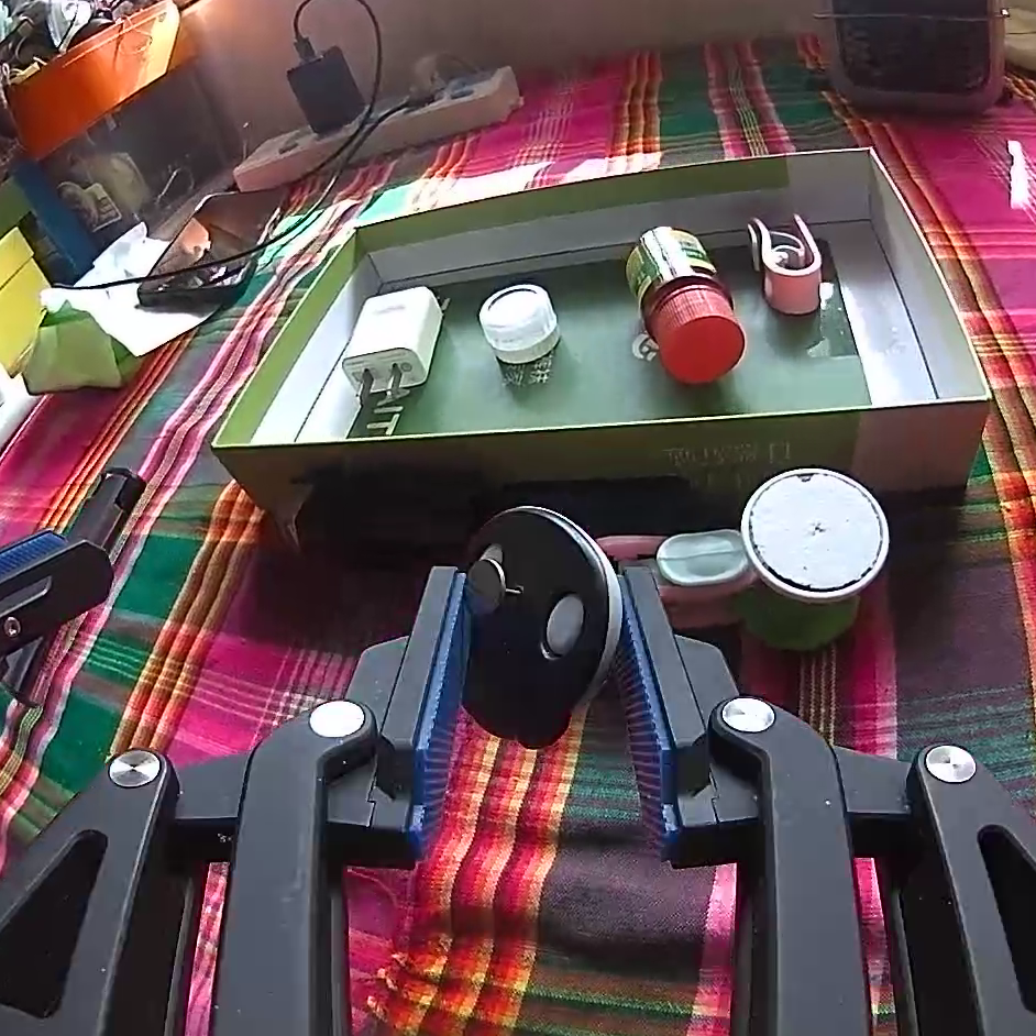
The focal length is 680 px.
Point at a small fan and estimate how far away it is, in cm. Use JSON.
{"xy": [910, 1], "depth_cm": 28.5}
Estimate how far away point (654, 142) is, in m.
0.380
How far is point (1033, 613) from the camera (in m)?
0.133
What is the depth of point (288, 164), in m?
0.524
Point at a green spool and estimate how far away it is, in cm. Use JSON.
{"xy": [811, 562], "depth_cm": 13.4}
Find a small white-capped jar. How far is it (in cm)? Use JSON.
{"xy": [520, 320], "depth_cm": 24.8}
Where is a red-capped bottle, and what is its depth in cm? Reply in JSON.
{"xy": [684, 309], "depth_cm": 20.8}
